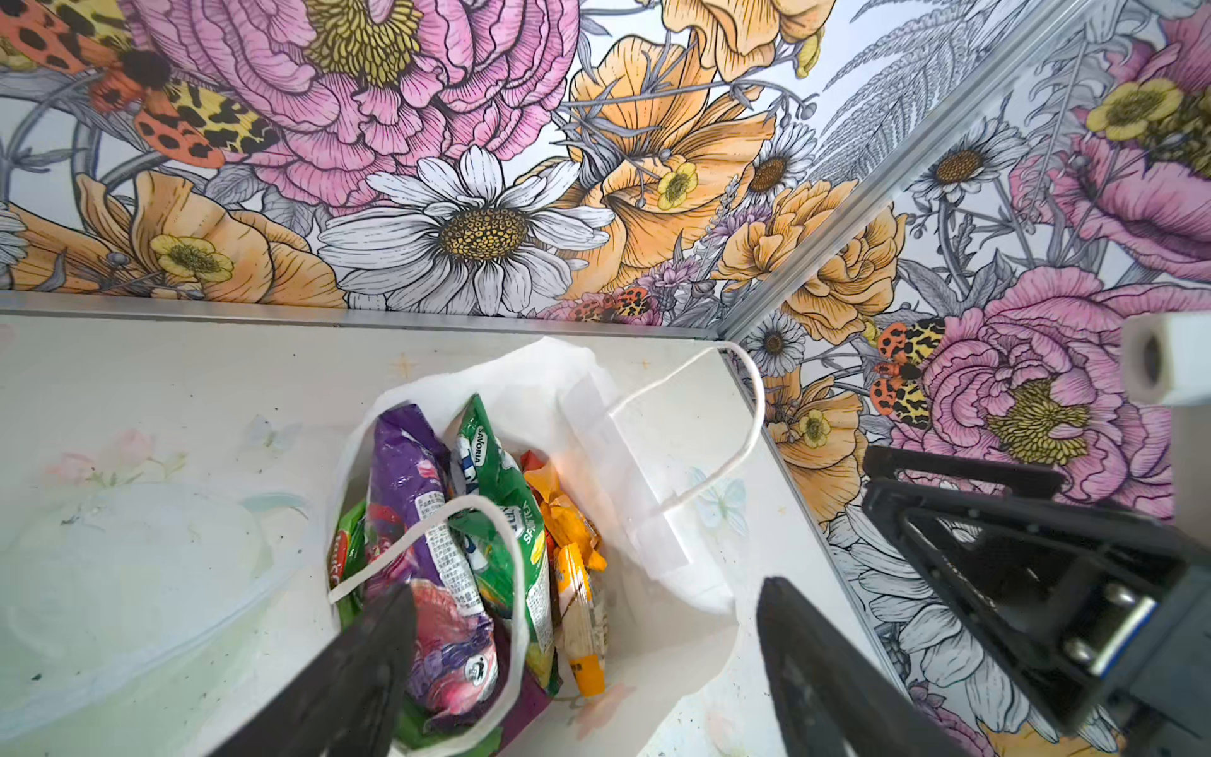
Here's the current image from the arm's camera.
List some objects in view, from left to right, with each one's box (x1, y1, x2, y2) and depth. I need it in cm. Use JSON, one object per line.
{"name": "green snack bag", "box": [329, 500, 366, 629], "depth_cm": 23.2}
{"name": "purple snack bag", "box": [365, 404, 498, 716], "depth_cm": 18.1}
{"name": "green snack bag", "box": [449, 394, 554, 689], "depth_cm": 25.5}
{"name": "orange snack package", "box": [521, 452, 607, 571], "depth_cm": 27.5}
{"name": "orange snack package", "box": [555, 543, 606, 698], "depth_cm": 25.1}

